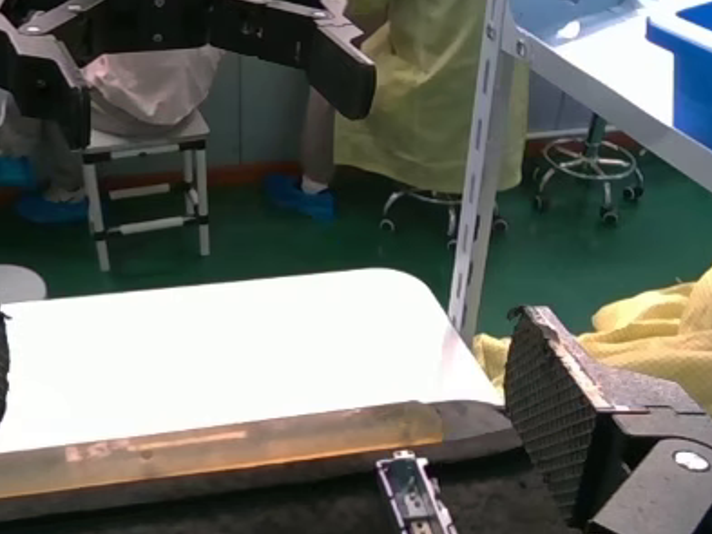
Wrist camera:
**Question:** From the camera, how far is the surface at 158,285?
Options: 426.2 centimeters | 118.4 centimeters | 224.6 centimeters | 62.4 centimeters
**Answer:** 224.6 centimeters

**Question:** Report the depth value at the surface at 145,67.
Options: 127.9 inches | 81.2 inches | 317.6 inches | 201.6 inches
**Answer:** 81.2 inches

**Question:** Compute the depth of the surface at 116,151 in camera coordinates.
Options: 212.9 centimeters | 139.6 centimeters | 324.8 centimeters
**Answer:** 212.9 centimeters

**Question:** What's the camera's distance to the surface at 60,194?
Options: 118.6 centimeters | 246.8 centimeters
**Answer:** 246.8 centimeters

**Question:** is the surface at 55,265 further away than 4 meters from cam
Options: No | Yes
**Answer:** No

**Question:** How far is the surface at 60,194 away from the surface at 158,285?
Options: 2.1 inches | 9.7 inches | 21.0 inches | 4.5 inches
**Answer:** 21.0 inches

